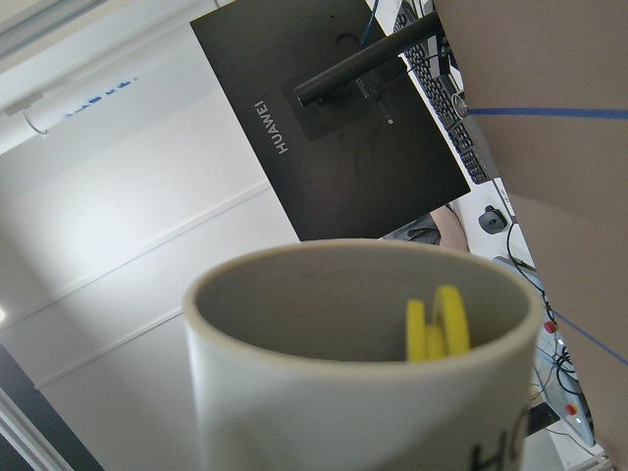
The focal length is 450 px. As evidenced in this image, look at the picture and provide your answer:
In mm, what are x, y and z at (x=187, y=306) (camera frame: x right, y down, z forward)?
(-29, 16, 102)

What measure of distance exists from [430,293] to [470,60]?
0.600 m

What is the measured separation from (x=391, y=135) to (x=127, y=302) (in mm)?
2327

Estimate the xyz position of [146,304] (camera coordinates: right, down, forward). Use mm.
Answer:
(-1004, 421, 2704)

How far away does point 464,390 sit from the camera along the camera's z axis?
7.4 cm

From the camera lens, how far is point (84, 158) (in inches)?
99.53

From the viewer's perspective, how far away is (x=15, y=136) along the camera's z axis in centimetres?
209.6

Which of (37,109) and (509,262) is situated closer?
(509,262)

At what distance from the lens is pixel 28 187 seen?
254.0 centimetres

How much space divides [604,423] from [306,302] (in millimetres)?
958

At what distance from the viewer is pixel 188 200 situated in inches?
102.69

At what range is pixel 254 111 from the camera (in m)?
0.828

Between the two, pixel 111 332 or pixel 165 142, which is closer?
pixel 165 142

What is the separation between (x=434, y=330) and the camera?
119 mm

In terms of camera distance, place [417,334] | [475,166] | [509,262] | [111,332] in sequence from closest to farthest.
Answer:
[417,334]
[475,166]
[509,262]
[111,332]

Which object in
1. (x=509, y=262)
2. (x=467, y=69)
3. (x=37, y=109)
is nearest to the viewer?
(x=467, y=69)

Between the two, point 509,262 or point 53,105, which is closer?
point 509,262

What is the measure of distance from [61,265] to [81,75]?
1133mm

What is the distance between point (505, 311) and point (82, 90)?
2382mm

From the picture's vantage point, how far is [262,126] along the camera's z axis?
2.706 ft

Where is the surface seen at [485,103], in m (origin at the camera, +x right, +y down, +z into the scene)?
(0.251, -0.193, 0.669)

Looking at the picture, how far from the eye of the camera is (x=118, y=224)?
2.604 metres

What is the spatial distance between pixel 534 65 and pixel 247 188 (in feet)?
7.212
